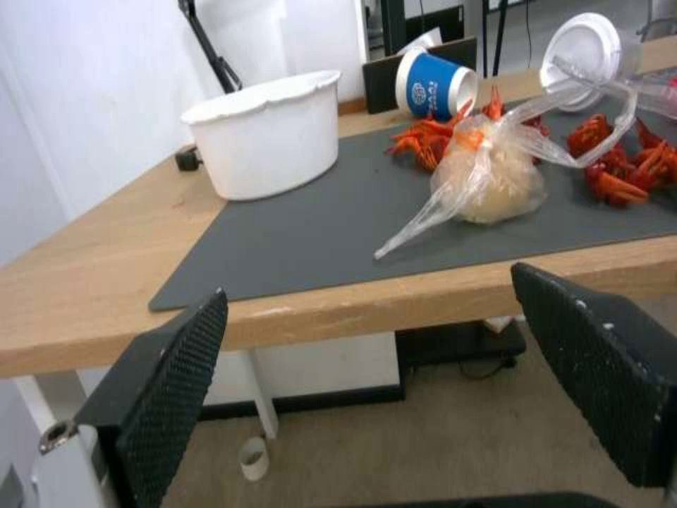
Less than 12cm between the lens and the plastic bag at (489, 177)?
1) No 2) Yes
1) No
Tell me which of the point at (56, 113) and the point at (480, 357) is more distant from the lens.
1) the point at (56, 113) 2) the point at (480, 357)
2) the point at (480, 357)
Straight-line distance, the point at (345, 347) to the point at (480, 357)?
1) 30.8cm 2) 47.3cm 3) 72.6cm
2) 47.3cm
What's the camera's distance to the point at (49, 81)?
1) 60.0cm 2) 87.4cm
2) 87.4cm
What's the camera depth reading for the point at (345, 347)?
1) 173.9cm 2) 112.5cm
2) 112.5cm
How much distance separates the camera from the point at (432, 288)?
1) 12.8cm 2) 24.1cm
2) 24.1cm
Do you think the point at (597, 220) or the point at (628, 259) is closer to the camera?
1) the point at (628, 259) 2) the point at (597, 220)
1) the point at (628, 259)
